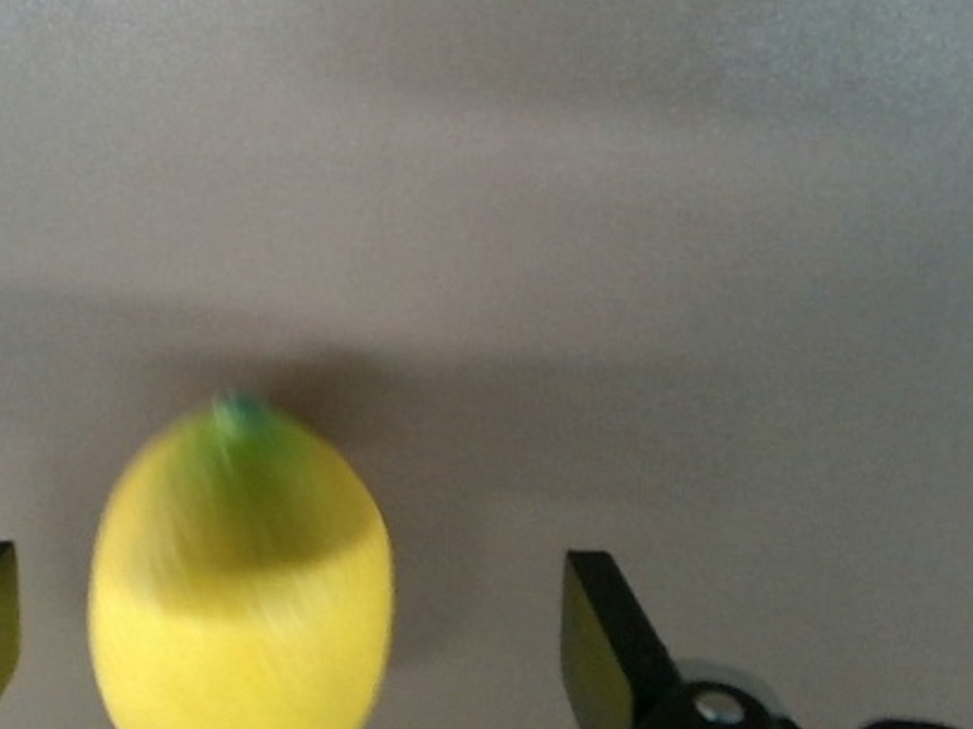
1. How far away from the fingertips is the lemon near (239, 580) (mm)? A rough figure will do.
11 millimeters
